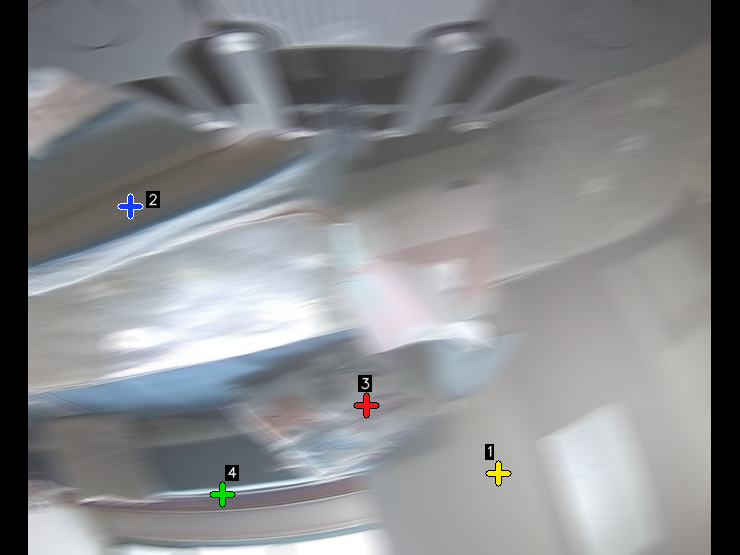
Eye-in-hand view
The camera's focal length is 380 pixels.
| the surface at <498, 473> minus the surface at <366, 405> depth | 0.26 meters. |
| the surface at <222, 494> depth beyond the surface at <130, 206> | 1.40 meters. |
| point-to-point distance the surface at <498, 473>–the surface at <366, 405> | 0.81 meters. |
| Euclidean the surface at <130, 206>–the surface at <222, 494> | 1.88 meters. |
